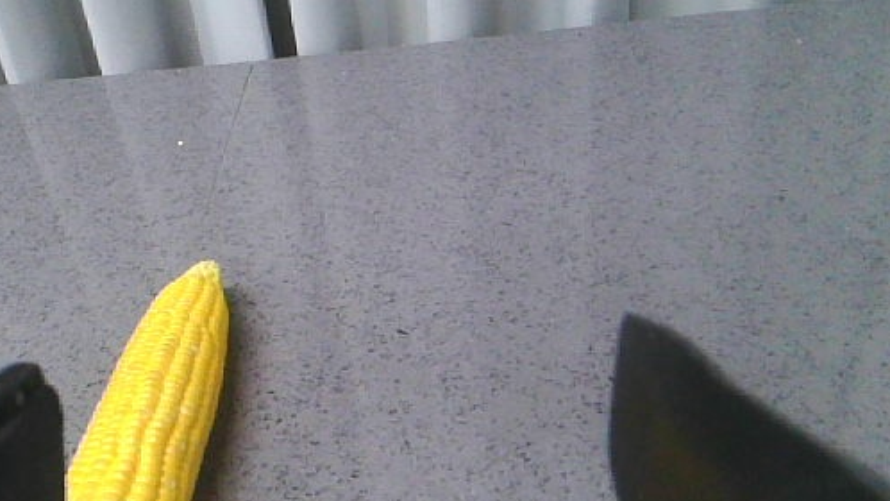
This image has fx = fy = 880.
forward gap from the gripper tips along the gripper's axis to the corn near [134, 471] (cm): 16.7
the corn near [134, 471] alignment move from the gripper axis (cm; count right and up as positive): (-7.4, -14.3)
